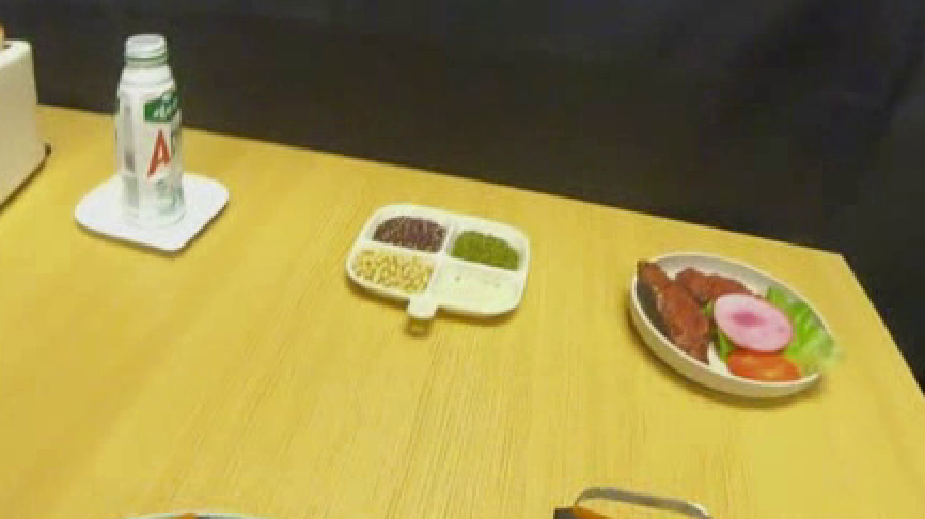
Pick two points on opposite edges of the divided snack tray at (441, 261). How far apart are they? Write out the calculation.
True size ≈ 15.3 cm
Edge pixels: (351, 247), (526, 285)
Size in the image = sqrt((526 - 351)^2 + (285 - 247)^2) = 179 px
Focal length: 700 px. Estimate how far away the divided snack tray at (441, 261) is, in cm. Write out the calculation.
Distance from the camera = focal length * true size / size in the image = 700 * 15.3 / 179 = 59.8 cm
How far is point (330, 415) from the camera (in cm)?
43.6
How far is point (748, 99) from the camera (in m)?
0.596
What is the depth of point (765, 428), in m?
0.430
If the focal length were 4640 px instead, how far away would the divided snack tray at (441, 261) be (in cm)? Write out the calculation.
Distance from the camera = focal length * true size / size in the image = 4640 * 15.3 / 179 = 396.6 cm
